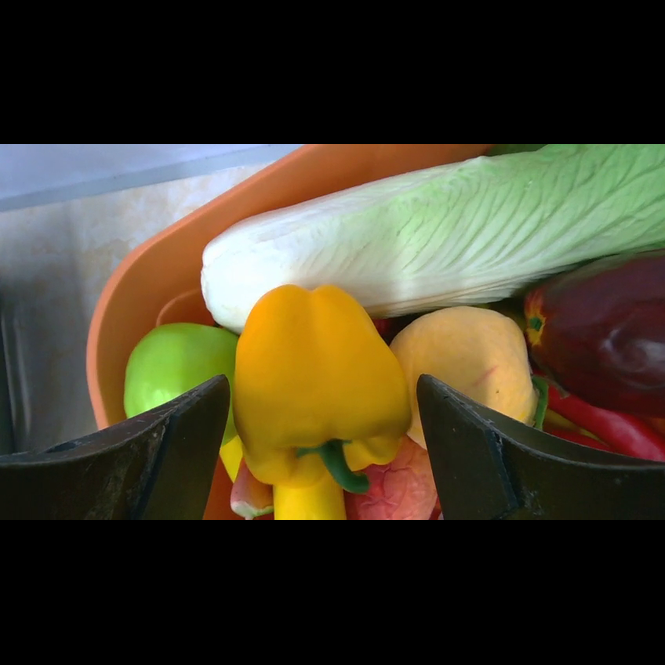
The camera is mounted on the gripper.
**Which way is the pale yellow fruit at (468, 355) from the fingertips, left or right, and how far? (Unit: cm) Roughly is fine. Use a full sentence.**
The left-right offset of the pale yellow fruit at (468, 355) with respect to the end effector is 6 centimeters right.

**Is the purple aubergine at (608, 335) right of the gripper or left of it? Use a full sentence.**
To center on the purple aubergine at (608, 335), the arm must translate right.

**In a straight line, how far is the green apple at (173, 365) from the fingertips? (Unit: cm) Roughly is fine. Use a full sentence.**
The distance separating the green apple at (173, 365) from the fingertips is 9 centimeters.

